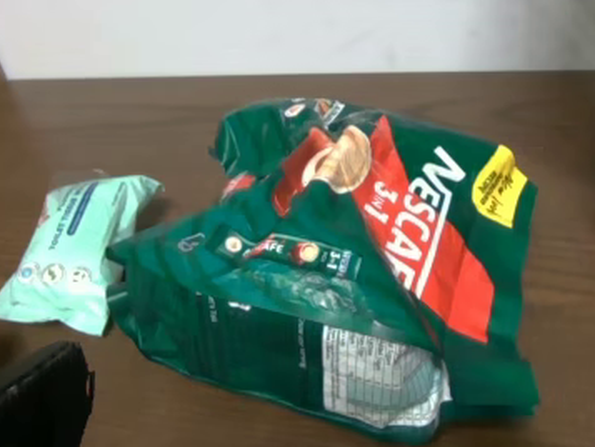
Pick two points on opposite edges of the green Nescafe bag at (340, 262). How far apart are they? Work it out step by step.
Actual size ≈ 18.0 cm
Endpoints: (298, 411), (384, 111)
Size in the image = √((384 − 298)² + (411 − 111)²) = 312 px
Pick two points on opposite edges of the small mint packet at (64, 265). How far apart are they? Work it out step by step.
Actual size ≈ 10.0 cm
Endpoints: (41, 323), (100, 179)
Size in the image = √((100 − 41)² + (323 − 179)²) = 156 px
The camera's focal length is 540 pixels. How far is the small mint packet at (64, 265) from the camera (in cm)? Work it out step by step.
Distance = focal length × actual size ÷ size in the image = 540 × 10.0 ÷ 156 = 34.6 cm
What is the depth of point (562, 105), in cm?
52.4
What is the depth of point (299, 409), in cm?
26.6
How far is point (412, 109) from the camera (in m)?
0.543
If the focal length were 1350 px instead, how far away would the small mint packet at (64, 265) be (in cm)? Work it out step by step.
Distance = focal length × actual size ÷ size in the image = 1350 × 10.0 ÷ 156 = 86.5 cm
